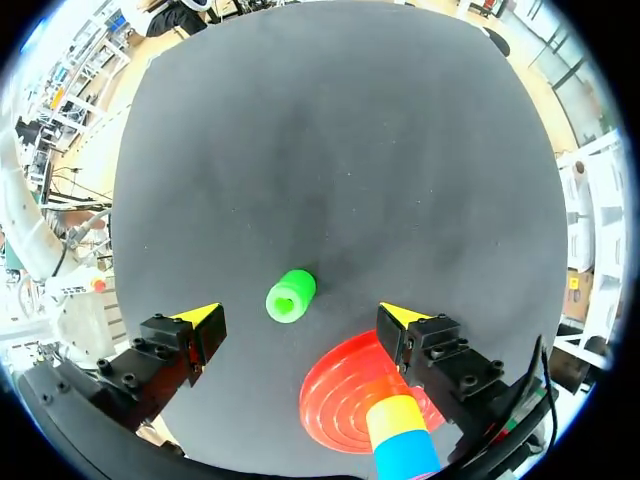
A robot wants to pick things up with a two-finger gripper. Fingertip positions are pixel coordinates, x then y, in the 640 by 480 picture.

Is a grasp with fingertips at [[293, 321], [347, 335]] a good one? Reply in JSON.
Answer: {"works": false, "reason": "finger_hits_object"}

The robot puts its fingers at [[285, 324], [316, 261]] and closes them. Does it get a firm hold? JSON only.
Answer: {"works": true}

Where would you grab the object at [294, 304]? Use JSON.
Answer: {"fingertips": [[271, 270], [321, 311]]}

